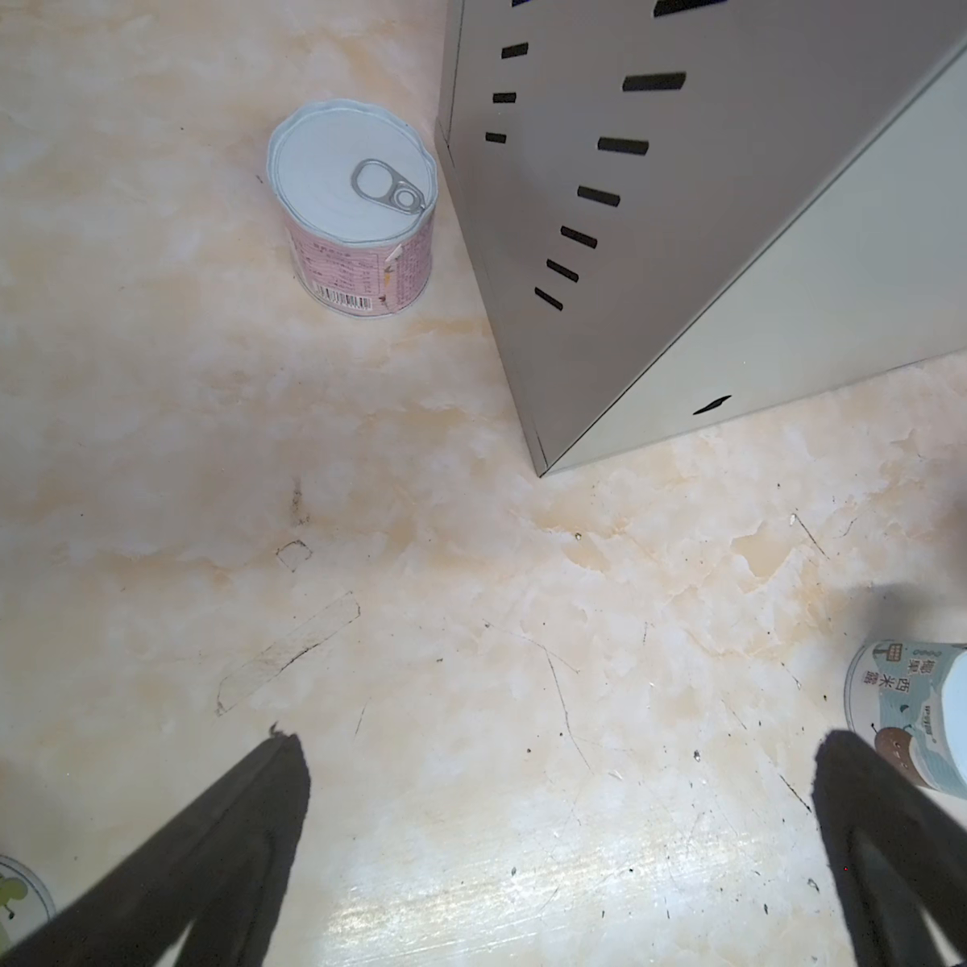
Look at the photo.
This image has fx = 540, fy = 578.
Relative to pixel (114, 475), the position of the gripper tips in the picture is lower.
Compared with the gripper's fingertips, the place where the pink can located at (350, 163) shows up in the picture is higher.
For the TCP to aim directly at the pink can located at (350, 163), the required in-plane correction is 92 mm left and 90 mm up.
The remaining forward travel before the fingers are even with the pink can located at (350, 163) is 221 mm.
